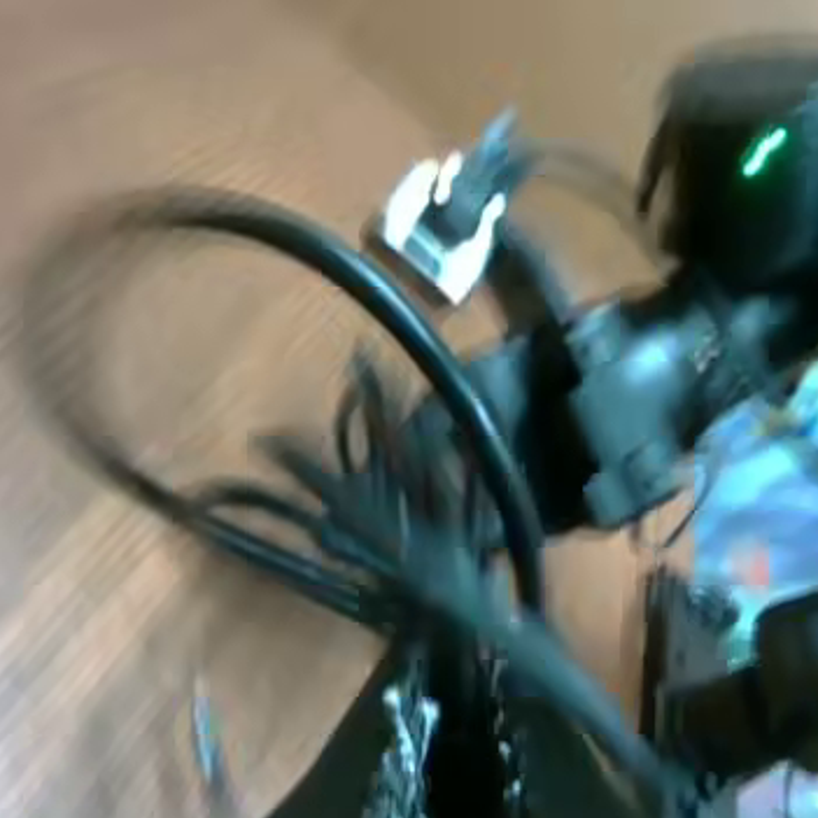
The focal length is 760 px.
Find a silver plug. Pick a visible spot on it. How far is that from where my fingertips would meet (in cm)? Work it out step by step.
Where the fingertips would meet: at (465, 677), depth ≈ 9.5 cm
Silver plug: at (441, 217), depth ≈ 24.3 cm
Ahead = object depth - fingertip depth = 24.3 - 9.5 = 14.8 cm
Right of the fingertips ≈ -0.9 cm
Down from the fingertips ≈ -9.5 cm
Distance = √(ahead² + right² + down²) = √(14.8² + (-0.9)² + (-9.5)²) = 17.6 cm
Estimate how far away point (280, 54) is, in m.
0.733
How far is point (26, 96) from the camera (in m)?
0.484
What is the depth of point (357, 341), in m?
0.563
